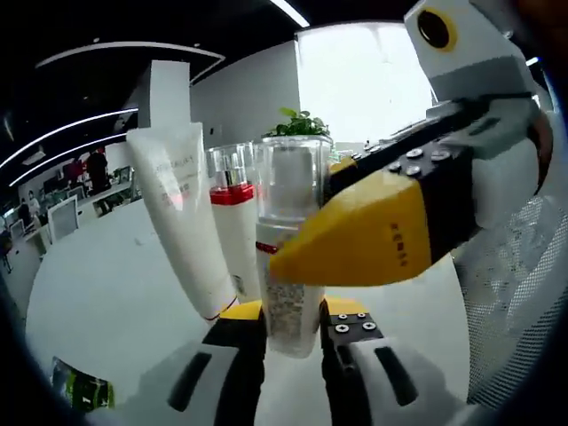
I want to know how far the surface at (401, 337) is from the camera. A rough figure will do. 0.12 metres
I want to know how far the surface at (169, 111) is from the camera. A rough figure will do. 2.06 metres
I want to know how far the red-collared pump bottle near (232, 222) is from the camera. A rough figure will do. 0.15 metres
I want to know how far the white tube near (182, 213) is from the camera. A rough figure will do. 0.11 metres
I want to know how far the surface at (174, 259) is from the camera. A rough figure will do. 0.11 metres
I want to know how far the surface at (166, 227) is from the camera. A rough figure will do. 0.10 metres
